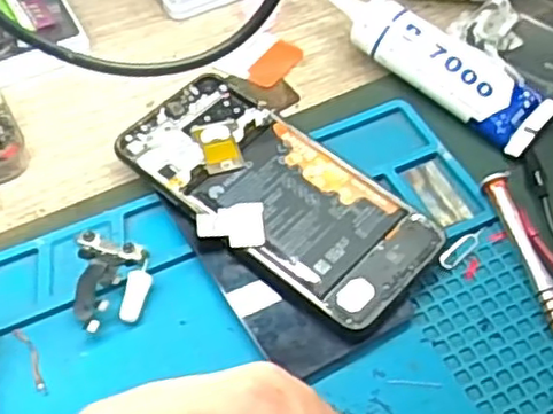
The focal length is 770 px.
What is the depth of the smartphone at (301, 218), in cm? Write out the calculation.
Edge pixels: (153, 108), (406, 291)
True span across the line of sight ≈ 15.3 cm
Apparent span = √((406 − 153)² + (291 − 108)²) = 312 px
Depth = focal length × true span ÷ apparent span = 770 × 15.3 ÷ 312 = 37.8 cm
